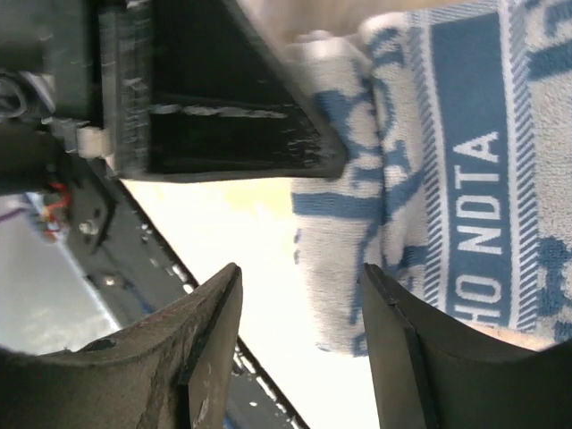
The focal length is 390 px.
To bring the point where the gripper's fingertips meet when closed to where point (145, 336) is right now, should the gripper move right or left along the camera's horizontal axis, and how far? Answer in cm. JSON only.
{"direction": "left", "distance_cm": 3.6}

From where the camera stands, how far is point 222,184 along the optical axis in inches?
9.92

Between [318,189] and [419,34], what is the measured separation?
0.232ft

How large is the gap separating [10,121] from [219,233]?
26.8 centimetres

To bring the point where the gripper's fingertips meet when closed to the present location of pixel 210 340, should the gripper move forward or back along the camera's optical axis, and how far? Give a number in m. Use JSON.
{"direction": "back", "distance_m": 0.049}

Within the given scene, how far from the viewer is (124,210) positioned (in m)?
0.327

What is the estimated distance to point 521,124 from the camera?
131mm

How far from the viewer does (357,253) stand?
16.5 centimetres

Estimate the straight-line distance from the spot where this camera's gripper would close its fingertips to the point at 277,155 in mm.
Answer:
45

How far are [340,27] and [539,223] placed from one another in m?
0.122

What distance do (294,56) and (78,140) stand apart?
0.278 ft

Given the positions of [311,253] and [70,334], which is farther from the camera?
[70,334]

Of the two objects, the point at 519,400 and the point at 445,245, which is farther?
the point at 445,245

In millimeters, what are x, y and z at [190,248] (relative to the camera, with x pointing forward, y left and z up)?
(288, 69, -25)

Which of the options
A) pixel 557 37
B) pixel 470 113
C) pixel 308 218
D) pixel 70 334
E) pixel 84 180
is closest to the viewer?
pixel 557 37

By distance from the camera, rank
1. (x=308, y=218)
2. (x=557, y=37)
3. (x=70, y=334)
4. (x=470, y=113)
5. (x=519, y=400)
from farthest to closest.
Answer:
1. (x=70, y=334)
2. (x=308, y=218)
3. (x=470, y=113)
4. (x=557, y=37)
5. (x=519, y=400)

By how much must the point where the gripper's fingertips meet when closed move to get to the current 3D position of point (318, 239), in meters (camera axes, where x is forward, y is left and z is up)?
(0.019, -0.007, 0.010)

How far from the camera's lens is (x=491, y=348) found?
2.58 inches

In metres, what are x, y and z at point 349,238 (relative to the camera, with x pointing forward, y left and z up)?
(0.163, -0.027, -0.010)

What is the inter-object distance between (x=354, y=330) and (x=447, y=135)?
3.78 inches

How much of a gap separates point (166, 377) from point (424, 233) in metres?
0.124

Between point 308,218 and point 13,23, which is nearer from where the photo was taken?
point 13,23

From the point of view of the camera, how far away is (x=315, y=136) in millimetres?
146

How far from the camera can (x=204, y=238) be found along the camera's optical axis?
275mm

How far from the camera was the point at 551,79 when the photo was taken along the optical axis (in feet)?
0.400

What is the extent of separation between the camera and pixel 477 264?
0.495 ft

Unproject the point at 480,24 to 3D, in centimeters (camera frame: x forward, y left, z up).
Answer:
(13.2, -6.9, 6.8)
